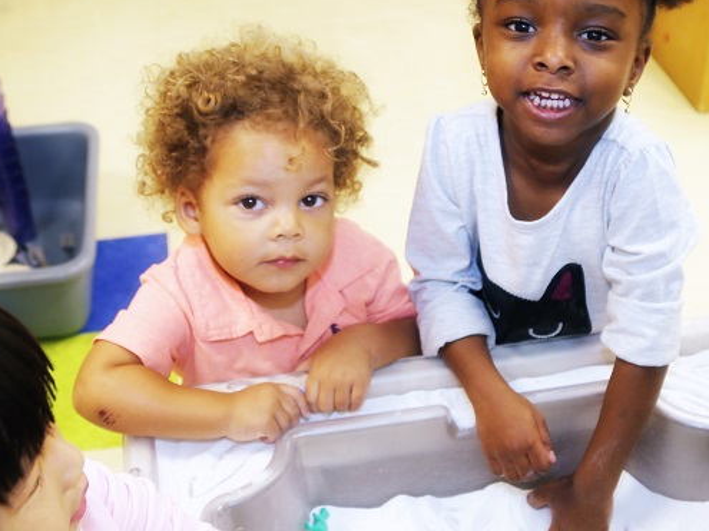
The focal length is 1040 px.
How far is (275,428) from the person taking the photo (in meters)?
1.06

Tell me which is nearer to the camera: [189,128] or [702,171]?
[189,128]

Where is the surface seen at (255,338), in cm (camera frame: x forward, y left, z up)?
(120, 11, -8)

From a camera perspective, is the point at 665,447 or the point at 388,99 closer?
the point at 665,447

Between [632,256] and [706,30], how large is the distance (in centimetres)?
156

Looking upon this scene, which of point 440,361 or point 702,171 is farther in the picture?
point 702,171

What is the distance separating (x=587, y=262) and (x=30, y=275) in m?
0.98

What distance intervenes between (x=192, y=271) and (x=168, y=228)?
1033mm

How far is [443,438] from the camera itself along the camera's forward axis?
1129 millimetres

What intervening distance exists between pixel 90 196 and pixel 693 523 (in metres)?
1.25

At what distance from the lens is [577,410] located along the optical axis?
1.14 m

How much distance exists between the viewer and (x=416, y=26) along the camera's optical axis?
2.96m

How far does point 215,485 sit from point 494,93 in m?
0.49

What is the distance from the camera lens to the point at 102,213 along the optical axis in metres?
2.24

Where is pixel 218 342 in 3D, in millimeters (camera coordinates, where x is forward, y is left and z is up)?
(1191, 154, -89)

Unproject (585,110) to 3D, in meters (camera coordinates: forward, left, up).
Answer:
(1.02, -0.23, 0.15)

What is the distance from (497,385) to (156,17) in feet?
7.33

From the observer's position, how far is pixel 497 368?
1138 mm

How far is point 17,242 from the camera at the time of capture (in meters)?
2.07

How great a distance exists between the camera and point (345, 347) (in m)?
1.13

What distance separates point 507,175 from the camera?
44.7 inches
